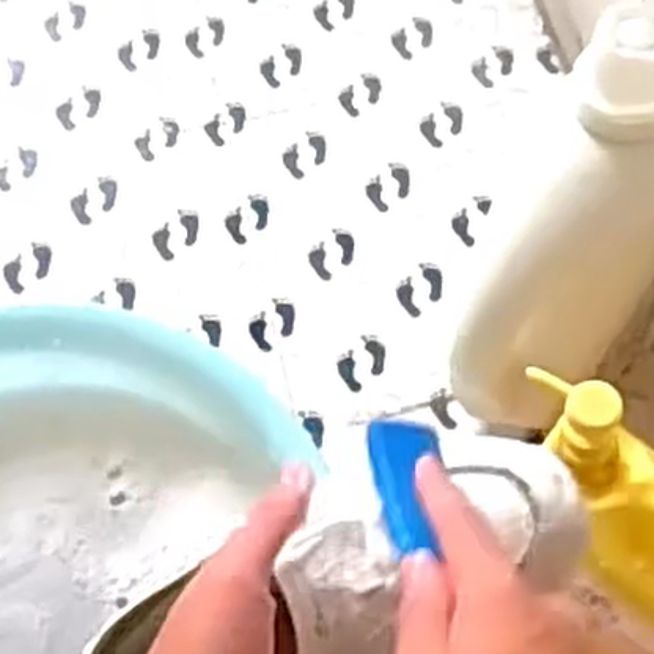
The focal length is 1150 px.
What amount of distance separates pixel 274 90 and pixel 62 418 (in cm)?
47.3

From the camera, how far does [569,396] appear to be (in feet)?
1.994

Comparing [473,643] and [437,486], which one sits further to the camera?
[437,486]

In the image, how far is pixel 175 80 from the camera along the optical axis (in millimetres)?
1032

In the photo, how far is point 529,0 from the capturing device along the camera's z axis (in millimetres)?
1037

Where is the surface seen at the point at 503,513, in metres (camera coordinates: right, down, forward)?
(0.079, 0.083, 0.509)

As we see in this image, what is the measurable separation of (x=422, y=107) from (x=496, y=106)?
0.065 metres

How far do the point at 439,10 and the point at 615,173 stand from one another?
0.467 m

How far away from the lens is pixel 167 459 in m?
0.639

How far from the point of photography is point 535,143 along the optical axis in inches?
37.83

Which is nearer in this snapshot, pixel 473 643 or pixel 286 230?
pixel 473 643

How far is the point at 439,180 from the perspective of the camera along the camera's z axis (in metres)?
0.966

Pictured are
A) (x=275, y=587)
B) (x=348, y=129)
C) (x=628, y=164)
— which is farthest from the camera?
(x=348, y=129)

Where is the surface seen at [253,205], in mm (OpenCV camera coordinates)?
(-61, -103, 973)

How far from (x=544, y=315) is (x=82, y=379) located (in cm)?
27.1

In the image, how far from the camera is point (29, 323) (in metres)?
0.642

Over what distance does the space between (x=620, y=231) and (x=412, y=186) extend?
0.325 meters

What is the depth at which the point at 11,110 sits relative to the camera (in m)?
1.023

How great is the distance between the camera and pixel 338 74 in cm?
103.0

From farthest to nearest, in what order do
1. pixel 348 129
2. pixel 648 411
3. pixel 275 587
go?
1. pixel 348 129
2. pixel 648 411
3. pixel 275 587

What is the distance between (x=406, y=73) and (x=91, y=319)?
1.587ft

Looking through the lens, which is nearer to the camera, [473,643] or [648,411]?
[473,643]

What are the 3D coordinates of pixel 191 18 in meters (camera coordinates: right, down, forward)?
(-0.124, -0.284, 1.062)
